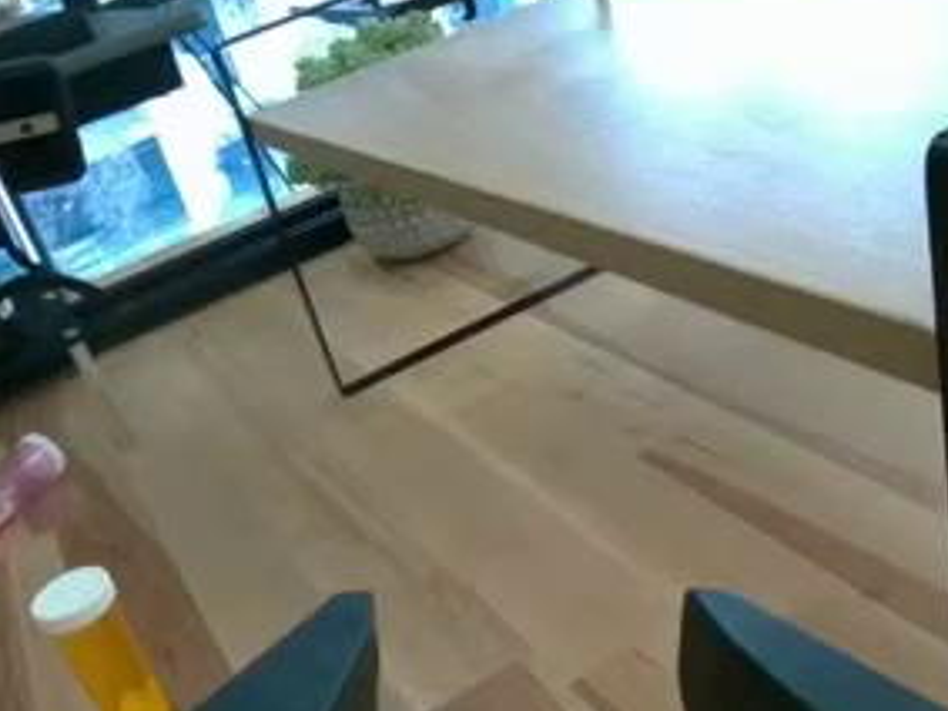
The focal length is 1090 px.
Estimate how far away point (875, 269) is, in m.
0.190
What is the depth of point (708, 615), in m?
0.099
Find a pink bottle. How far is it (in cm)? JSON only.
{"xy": [31, 467], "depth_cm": 56.2}
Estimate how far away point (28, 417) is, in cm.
65.7
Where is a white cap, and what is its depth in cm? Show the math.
Position in the image: (75, 598)
Edge pixels: (39, 621), (111, 578)
Apparent size = √((111 − 39)² + (621 − 578)²) = 84 px
Actual size ≈ 2.5 cm
Distance from the camera = focal length × actual size / apparent size = 1090 × 2.5 / 84 = 32.4 cm
